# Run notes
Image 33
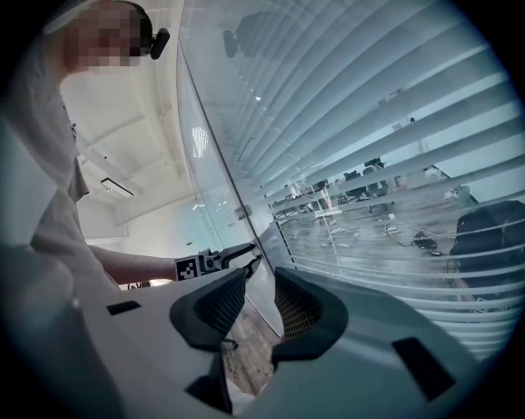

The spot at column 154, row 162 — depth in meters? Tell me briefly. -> 2.66 m or so.
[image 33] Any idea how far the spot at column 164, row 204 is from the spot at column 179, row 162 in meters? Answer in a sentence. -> I get 1.58 m.
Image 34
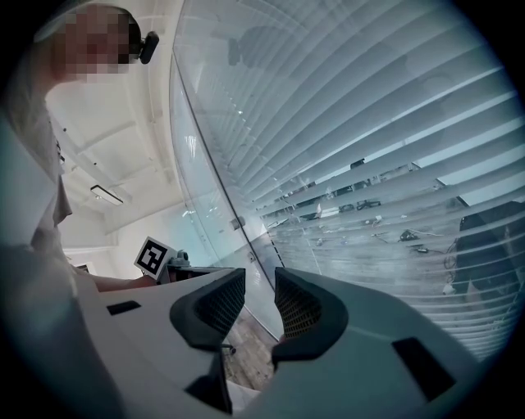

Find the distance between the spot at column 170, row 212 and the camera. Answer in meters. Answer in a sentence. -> It's 3.74 m away.
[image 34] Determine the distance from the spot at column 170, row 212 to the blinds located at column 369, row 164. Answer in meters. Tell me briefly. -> 4.87 m
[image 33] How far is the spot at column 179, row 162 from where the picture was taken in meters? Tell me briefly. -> 3.37 m from the camera.
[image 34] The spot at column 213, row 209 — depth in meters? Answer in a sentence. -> Its depth is about 0.56 m.
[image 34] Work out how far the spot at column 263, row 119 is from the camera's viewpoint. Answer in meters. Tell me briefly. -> Approximately 0.18 m.
